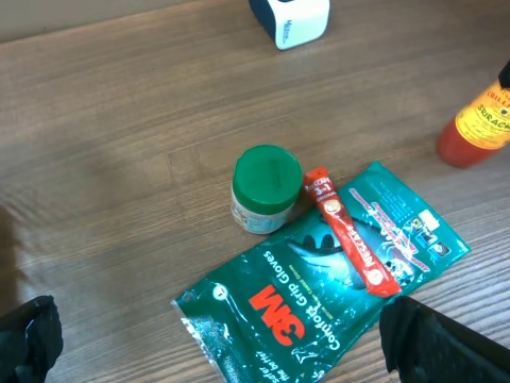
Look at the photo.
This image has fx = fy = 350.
Query: Would a rightward swipe starting at the bottle seen at (488,122), as seen by the camera, head toward the green lid?
Result: no
Query: A robot computes the horizontal offset from the bottle seen at (488,122) to the green pouch in image pixels, with x increasing rightward. Is that offset negative or positive?
Result: negative
Query: Rotate this image 180 degrees: would the green lid then appear higher than the green pouch?
Result: no
